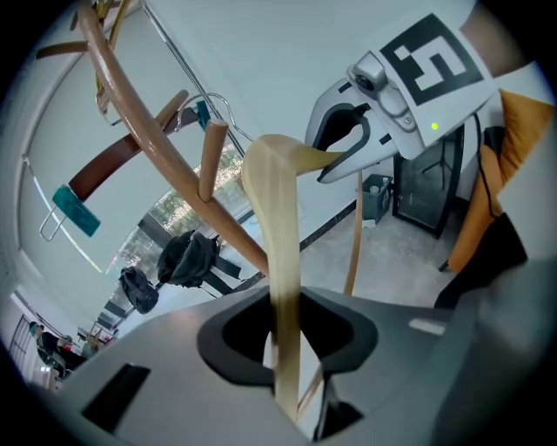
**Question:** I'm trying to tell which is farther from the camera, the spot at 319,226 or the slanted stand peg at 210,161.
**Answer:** spot at 319,226

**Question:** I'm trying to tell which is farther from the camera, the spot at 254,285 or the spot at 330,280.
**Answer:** spot at 254,285

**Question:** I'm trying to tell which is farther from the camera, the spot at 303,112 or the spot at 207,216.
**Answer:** spot at 303,112

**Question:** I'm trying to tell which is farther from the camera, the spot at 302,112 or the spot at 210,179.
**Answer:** spot at 302,112

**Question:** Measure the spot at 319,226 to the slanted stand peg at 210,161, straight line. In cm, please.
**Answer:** 99

